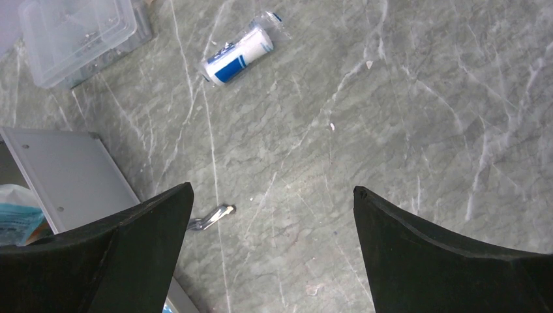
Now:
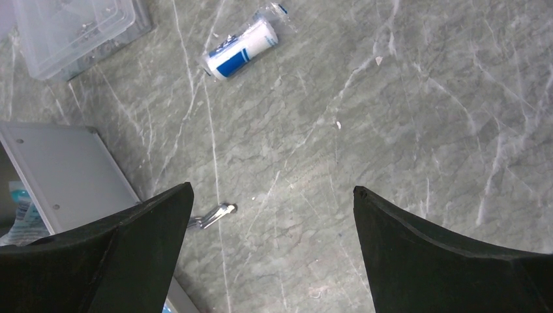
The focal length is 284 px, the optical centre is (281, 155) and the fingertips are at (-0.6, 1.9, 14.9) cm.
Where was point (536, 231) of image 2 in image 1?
[522, 225]
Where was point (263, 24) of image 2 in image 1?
[258, 31]
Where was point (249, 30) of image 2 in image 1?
[245, 38]
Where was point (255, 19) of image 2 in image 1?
[251, 27]
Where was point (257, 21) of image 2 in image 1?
[253, 29]
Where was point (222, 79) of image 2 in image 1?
[220, 84]
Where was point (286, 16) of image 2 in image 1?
[281, 24]
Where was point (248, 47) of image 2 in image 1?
[245, 53]
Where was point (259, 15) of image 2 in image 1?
[254, 24]
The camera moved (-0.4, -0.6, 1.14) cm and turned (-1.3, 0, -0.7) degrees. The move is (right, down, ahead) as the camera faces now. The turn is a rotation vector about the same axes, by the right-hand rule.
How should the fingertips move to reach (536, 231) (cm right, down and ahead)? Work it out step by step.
Same point in image 1: (522, 225)
Lens distortion: small
Corrected for the turn = (522, 225) rotated by (1.3, 0, 0.7) degrees = (520, 221)
Parallax in x = 520 - 536 = -16 px
Pixels from centre = 520 - 281 = 239 px
Depth = (focal length × move right - pixels from centre × move ahead) / parallax = (284 × (-0.4) - 239 × 1.14) / (-16) = (-113.6 - 272.46) / (-16) = -386.06 / (-16) = 24.1 cm
Right of the camera ≈ 21.9 cm
Down from the camera ≈ 6.6 cm
From the fingertips = (right, down, depth) - fingertips = (21.9, 6.6, 24.1) - (-0.6, 1.9, 14.9) = (22.5, 4.7, 9.2) cm
Would the fingertips close on that exact spot? no
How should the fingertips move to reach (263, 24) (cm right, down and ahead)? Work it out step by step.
Same point in image 1: (258, 31)
Lens distortion: small
Corrected for the turn = (258, 31) rotated by (1.3, 0, 0.7) degrees = (259, 23)
Parallax in x = 259 - 263 = -4 px, too small to triangulate
Depth ≈ 29.2 cm
Right of the camera = (x - centre x) × depth / focal length = (263 - 281) × 29.2 / 284 = -1.9 cm
Down from the camera = (y - centre y) × depth / focal length = (24 - 155) × 29.2 / 284 = -13.5 cm
From the fingertips = (right, down, depth) - fingertips = (-1.9, -13.5, 29.2) - (-0.6, 1.9, 14.9) = (-1.3, -15.4, 14.3) cm
Would the fingertips close on that exact spot? no
